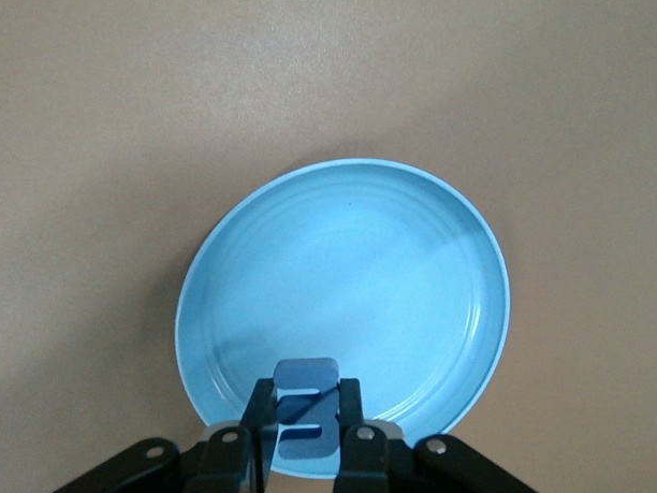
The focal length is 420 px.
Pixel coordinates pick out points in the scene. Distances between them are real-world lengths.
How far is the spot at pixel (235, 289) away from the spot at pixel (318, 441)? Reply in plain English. ~11.3 cm
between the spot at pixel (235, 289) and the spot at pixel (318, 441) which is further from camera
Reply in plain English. The spot at pixel (235, 289) is farther.
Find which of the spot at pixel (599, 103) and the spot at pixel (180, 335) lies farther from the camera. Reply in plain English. Farther: the spot at pixel (599, 103)
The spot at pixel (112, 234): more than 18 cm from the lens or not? Yep
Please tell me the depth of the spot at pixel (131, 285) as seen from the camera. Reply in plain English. 23.2 cm, roughly.
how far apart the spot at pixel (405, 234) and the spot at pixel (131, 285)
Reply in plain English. Close to 16.0 cm.
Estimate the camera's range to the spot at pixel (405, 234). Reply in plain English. I'd estimate 25.2 cm.
